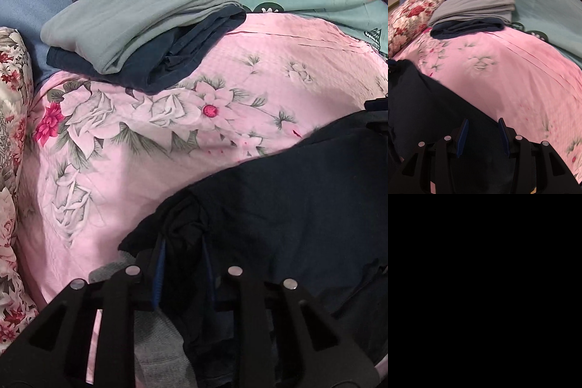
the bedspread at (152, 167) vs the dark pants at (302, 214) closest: The dark pants
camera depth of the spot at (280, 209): 121 mm
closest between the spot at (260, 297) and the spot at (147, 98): The spot at (260, 297)
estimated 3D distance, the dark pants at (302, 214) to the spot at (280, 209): 20 mm
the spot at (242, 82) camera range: 170 mm
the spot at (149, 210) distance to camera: 138 mm
